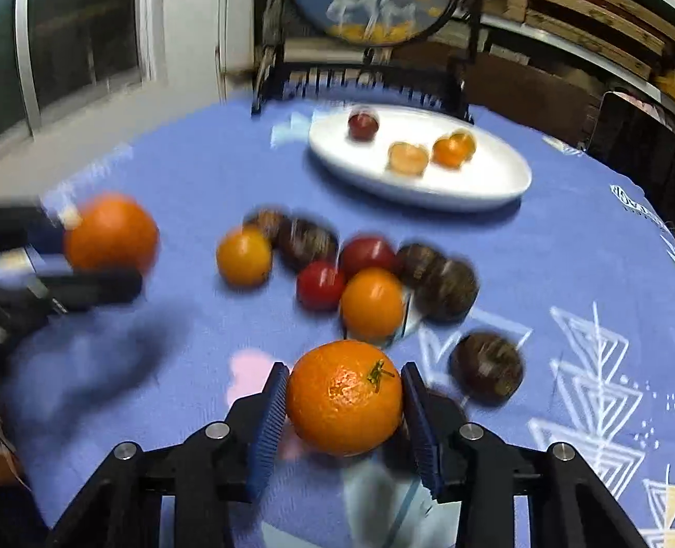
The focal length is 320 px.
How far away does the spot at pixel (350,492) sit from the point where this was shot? 12.1 cm.
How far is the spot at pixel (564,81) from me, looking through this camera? 80.9 cm.
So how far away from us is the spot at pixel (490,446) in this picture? 6.7 cm.
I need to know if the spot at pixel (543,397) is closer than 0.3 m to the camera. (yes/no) Yes.
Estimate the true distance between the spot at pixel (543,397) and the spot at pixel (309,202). 24.5 cm.
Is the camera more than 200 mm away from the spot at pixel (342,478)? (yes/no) No.
